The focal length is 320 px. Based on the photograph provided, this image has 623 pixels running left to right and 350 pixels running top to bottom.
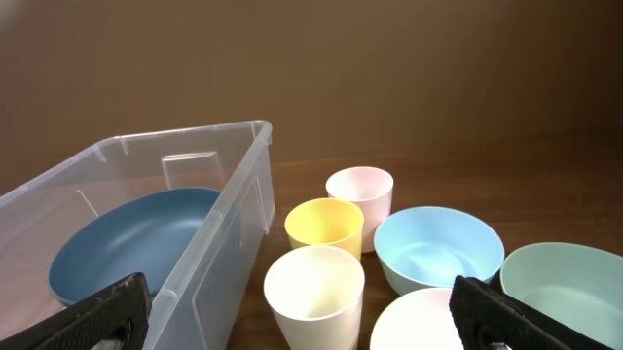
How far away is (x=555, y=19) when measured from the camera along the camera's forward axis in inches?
19.58

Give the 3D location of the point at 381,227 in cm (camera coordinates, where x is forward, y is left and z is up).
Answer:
(34.0, -7.8, -5.8)

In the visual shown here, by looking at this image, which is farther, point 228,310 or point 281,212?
point 281,212

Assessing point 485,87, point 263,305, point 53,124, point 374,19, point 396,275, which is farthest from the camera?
point 53,124

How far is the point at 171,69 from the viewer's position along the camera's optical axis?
563 mm

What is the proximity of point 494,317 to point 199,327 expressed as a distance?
7.64 inches

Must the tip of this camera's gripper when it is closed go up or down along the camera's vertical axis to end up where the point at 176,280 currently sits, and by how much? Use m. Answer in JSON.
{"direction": "down", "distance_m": 0.029}

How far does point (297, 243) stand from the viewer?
0.953 ft

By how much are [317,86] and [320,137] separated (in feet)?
0.324

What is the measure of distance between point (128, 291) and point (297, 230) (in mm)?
245

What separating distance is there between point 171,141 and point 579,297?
0.499 metres

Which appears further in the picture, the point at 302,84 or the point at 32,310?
the point at 302,84

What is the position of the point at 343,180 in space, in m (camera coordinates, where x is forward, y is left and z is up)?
(0.381, -0.041, -0.008)

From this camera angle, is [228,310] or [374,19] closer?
[228,310]

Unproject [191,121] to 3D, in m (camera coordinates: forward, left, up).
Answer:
(0.609, 0.227, 0.102)

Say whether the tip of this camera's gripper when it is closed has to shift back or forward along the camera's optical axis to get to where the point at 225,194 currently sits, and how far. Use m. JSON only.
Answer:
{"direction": "forward", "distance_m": 0.176}

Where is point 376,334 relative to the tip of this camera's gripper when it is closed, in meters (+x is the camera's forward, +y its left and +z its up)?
(0.142, -0.051, -0.087)

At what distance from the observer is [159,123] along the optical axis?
0.614 meters

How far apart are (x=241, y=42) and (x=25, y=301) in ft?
1.490

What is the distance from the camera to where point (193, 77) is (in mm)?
568

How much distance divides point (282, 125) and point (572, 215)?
1.497 feet

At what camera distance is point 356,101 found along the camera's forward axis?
576 mm

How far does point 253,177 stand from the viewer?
0.347m

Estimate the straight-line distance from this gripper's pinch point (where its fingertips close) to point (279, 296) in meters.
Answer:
0.170

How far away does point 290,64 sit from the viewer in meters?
0.549

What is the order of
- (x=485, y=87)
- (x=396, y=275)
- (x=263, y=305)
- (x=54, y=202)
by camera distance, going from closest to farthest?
(x=396, y=275) < (x=263, y=305) < (x=54, y=202) < (x=485, y=87)

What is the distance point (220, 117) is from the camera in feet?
1.973
